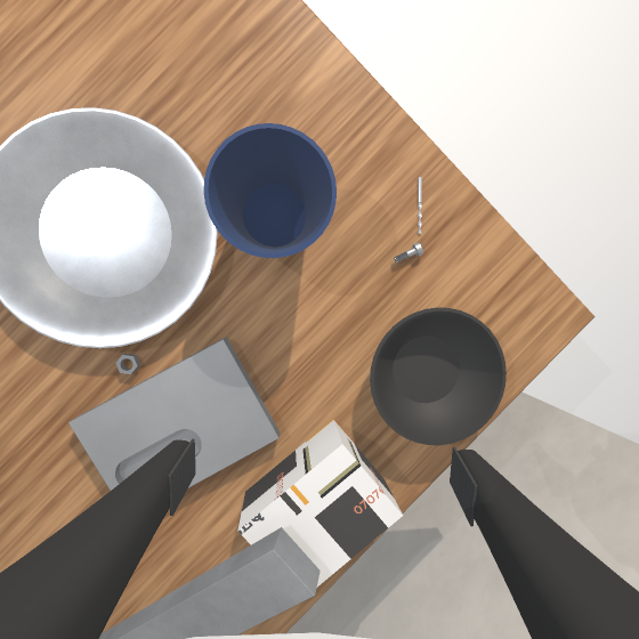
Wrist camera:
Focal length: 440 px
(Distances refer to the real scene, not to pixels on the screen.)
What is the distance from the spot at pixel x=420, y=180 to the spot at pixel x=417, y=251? 6 centimetres
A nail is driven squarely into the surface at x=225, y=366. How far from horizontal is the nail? 90 degrees
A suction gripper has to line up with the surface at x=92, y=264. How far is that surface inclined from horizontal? 0 degrees
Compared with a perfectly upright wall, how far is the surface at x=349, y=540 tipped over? 90 degrees
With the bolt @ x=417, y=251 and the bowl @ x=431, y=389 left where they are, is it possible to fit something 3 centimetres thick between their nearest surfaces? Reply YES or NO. YES
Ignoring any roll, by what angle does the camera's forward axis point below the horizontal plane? 84 degrees
